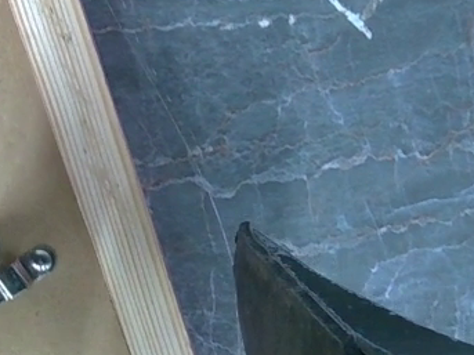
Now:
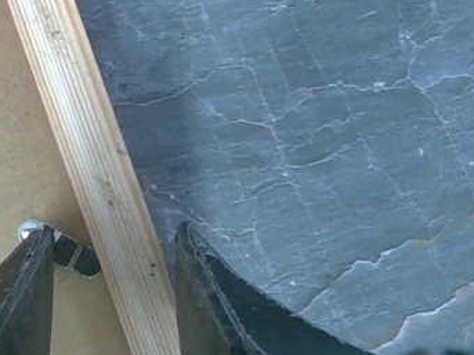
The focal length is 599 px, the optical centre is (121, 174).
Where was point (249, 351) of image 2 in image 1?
on the gripper
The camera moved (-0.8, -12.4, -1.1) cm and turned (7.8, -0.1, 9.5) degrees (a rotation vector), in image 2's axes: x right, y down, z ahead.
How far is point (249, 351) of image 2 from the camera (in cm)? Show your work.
Same point in image 1: it moves with the camera, so can't triangulate
Depth by eye ≈ 7.4 cm
